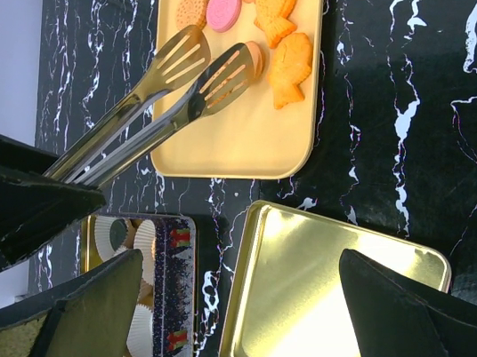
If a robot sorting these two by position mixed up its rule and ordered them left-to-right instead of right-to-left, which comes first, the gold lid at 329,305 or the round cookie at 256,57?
The round cookie
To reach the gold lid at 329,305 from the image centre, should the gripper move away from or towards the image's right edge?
Towards
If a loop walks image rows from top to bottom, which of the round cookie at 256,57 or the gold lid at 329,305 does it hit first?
The round cookie
